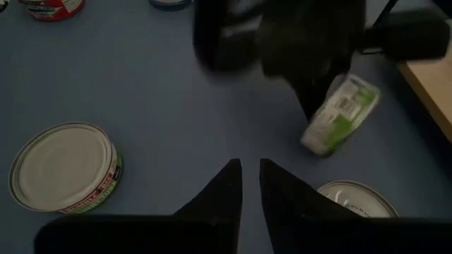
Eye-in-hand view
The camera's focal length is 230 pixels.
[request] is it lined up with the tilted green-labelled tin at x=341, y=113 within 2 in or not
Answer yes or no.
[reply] No.
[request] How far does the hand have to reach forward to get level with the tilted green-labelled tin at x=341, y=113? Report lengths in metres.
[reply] Around 0.085 m.
